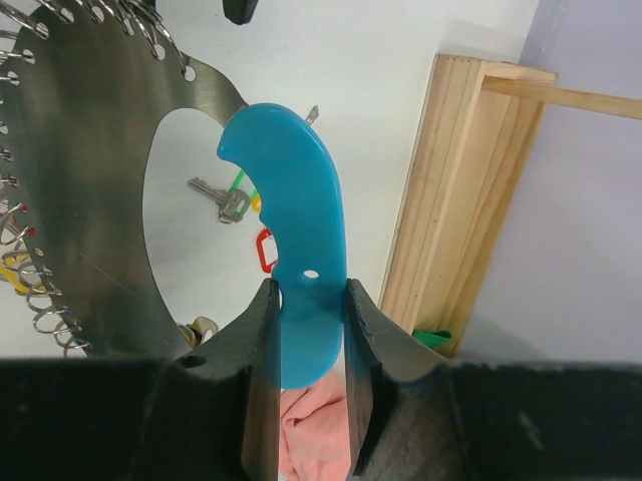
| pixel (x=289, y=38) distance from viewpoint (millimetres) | 273 |
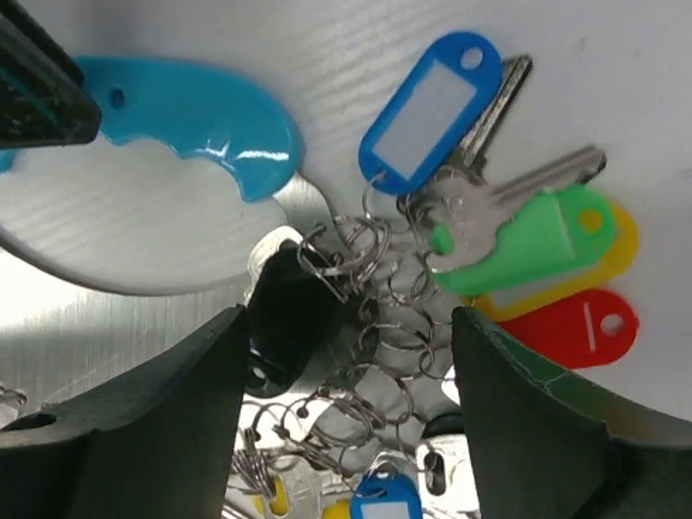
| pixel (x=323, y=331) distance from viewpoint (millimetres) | 164 |
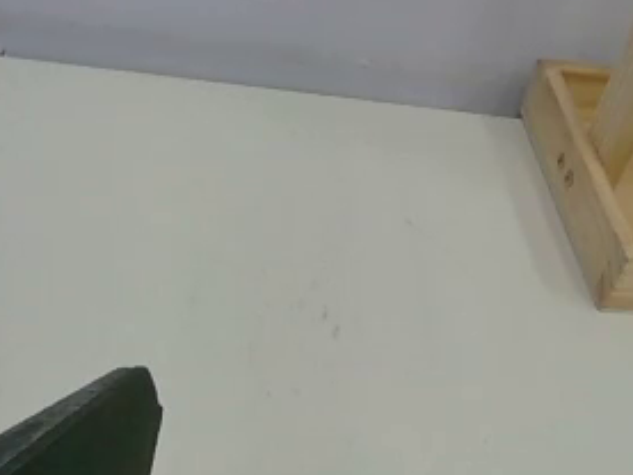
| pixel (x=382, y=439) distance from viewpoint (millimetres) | 489 |
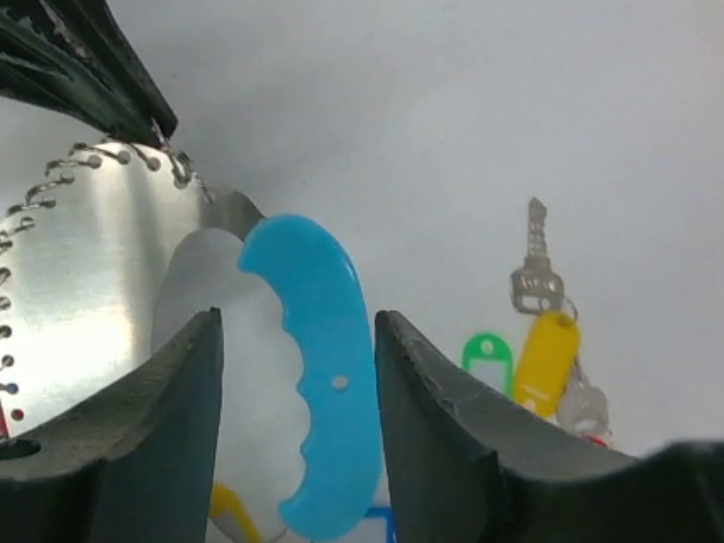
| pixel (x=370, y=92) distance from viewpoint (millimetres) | 293 |
